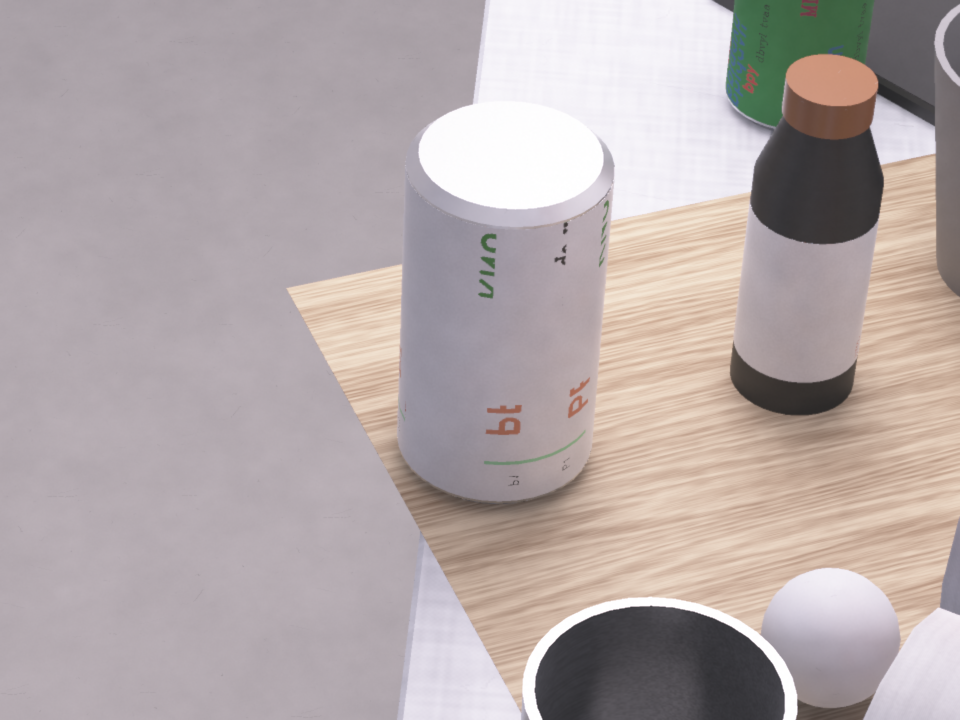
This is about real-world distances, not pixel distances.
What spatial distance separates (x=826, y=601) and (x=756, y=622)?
56 millimetres

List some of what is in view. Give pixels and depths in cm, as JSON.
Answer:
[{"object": "can", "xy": [502, 300], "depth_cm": 94.7}]

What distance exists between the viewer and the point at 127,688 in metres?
1.88

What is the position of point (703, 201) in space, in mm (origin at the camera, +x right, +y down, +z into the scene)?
(84, -60, 1143)

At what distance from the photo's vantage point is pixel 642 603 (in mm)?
840

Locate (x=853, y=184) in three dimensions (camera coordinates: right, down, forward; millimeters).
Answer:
(122, -57, 992)

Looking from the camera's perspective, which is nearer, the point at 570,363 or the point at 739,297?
the point at 570,363

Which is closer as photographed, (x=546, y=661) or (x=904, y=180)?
(x=546, y=661)

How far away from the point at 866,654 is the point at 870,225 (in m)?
0.16

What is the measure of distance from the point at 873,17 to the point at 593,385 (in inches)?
11.95

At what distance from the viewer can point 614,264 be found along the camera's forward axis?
111.0cm

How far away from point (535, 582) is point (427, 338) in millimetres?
86

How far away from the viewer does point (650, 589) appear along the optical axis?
0.98 metres

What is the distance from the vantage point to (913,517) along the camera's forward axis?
3.312ft

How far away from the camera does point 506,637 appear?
0.96 m

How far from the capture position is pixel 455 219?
0.93 meters

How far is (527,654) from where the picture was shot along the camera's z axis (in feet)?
3.12

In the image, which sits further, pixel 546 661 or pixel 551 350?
pixel 551 350
